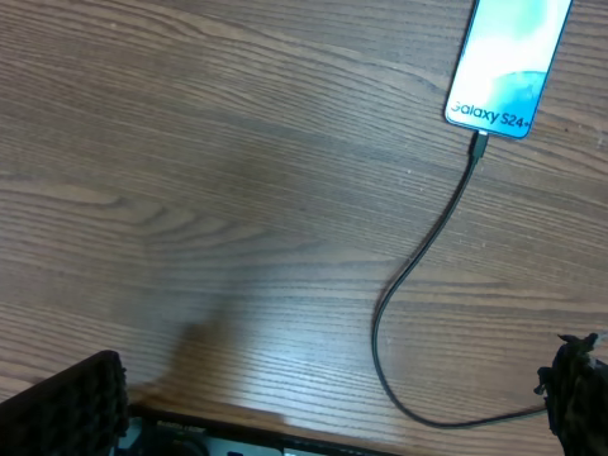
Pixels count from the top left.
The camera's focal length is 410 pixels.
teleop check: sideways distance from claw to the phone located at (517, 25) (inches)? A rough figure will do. right: 6
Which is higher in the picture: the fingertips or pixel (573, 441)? the fingertips
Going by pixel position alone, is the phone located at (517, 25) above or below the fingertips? above
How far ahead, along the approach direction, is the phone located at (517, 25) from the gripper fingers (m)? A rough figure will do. 0.30
